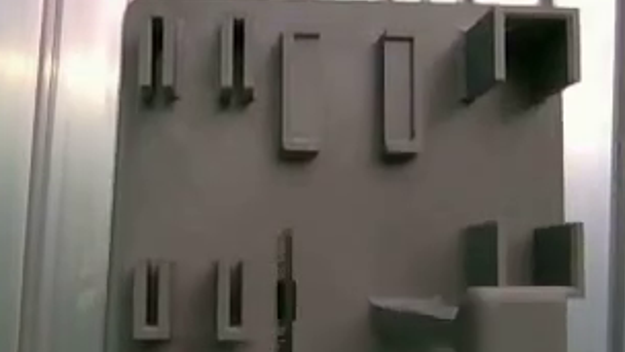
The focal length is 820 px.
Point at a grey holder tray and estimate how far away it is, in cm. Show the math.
Pixel: (389, 132)
Opposite edges: (114, 230), (581, 241)
Span in pixels = √((581 - 114)² + (241 - 230)²) = 467 px
Actual span ≈ 20.4 cm
Distance from the camera = focal length × actual span / span in pixels = 820 × 20.4 / 467 = 35.8 cm
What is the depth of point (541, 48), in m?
0.373
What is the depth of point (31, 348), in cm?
37.6
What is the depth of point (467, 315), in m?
0.241
